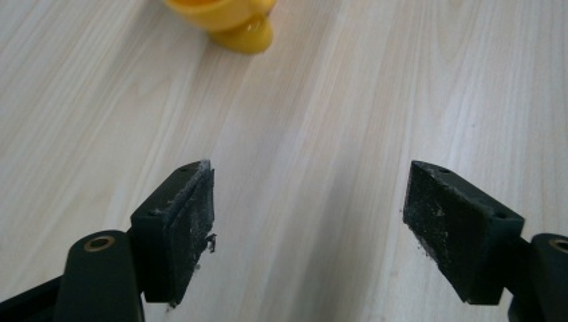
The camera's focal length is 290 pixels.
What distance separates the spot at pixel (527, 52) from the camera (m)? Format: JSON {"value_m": 0.174}
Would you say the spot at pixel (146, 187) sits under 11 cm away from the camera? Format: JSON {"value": false}
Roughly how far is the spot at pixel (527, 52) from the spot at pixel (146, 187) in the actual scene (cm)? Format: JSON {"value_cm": 24.0}
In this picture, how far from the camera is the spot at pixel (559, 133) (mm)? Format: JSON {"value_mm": 157}
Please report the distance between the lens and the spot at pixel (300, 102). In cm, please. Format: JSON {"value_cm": 17.7}
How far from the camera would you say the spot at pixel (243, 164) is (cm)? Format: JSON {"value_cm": 16.7}
